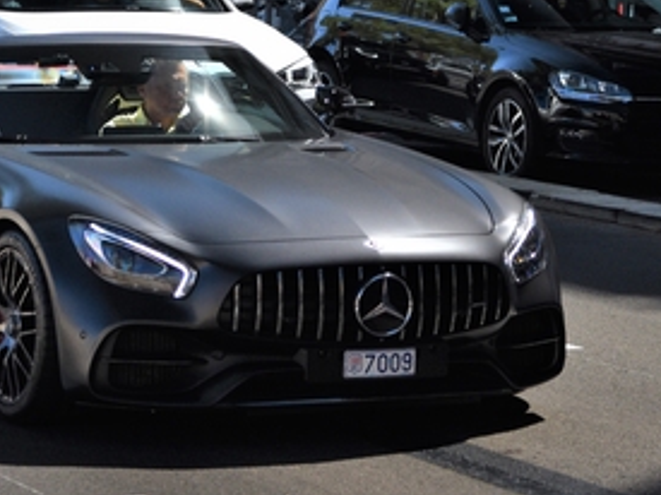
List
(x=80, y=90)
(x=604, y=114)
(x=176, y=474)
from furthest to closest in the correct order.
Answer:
(x=604, y=114) → (x=80, y=90) → (x=176, y=474)

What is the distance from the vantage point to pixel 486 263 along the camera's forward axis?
319 inches

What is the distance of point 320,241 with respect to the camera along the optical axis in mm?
7883

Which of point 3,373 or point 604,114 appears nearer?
point 3,373

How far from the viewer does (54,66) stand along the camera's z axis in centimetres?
920

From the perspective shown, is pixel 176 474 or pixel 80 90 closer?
pixel 176 474

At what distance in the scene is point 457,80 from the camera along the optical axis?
58.5 feet

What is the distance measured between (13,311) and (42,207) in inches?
13.9

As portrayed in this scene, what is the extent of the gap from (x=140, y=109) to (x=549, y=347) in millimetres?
1776

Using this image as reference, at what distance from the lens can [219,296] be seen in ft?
25.4

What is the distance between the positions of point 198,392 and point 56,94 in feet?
5.77

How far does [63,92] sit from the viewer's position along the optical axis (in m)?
9.15

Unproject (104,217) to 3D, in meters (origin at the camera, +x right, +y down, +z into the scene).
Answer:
(-0.70, -0.09, 7.93)

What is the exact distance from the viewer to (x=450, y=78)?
58.8 feet

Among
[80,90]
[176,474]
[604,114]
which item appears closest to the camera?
[176,474]

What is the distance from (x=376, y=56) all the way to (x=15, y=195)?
10573 millimetres

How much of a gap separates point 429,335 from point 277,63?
768 centimetres

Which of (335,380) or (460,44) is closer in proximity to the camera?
(335,380)

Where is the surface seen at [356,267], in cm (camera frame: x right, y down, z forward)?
(8, 6, 788)

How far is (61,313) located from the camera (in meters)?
7.89

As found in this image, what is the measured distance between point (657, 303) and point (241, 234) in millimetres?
4341

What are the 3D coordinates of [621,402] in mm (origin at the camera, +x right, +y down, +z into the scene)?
(1035, 551, 9133)

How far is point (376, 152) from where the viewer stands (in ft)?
29.9
